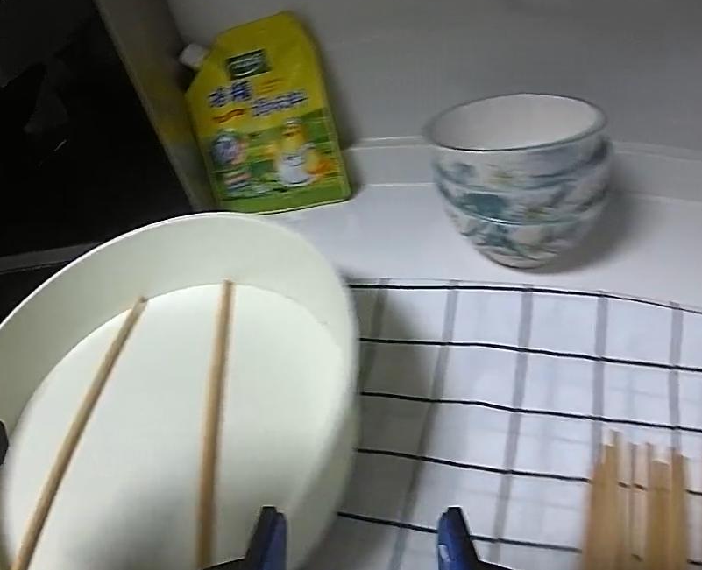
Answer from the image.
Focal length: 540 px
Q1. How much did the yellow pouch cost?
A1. Can't tell from the photo

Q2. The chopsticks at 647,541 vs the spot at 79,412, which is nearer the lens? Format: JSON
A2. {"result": "chopsticks at 647,541"}

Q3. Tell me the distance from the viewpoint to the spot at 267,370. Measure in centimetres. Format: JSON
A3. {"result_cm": 32.1}

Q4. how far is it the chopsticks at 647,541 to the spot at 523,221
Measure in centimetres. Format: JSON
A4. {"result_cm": 19.6}

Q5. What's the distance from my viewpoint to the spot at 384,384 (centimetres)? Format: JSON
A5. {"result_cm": 32.2}

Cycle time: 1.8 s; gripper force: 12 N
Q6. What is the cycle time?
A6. The cycle time is 1.8 s.

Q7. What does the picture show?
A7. A gripper's view of a counter with a large cream basin holding two wooden sticks, stacked patterned bowls, a yellow pouch and more sticks on a checked cloth.

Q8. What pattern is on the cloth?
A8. Checks made of dark and grey lines

